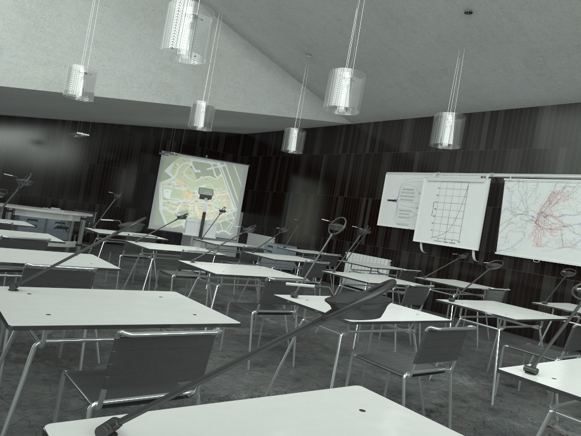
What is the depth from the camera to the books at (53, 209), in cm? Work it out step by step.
Opposite edges: (42, 208), (61, 209)
Actual size across the line of sight ≈ 31.5 cm
Size in pixels = √((61 - 42)² + (209 - 208)²) = 19 px
Focal length ≈ 500 px
Depth = focal length × actual size / size in pixels = 500 × 31.5 / 19 = 828.9 cm
